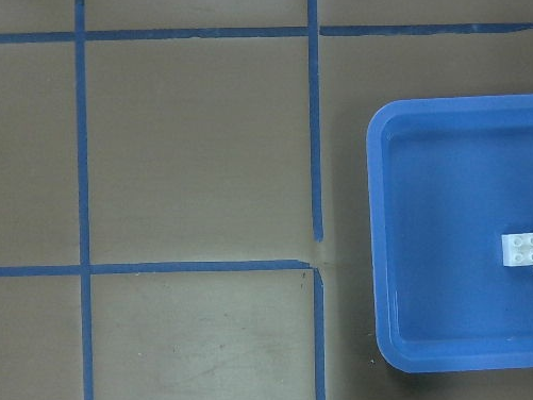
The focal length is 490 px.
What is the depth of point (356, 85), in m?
0.511
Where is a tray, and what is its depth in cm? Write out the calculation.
Pixel: (467, 170)
Edge pixels: (519, 96), (531, 366)
Size in the image = sqrt((531 - 519)^2 + (366 - 96)^2) = 270 px
True size ≈ 26.2 cm
Depth = focal length * true size / size in the image = 490 * 26.2 / 270 = 47.5 cm
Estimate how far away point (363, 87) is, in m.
0.511
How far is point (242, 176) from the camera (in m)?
0.511
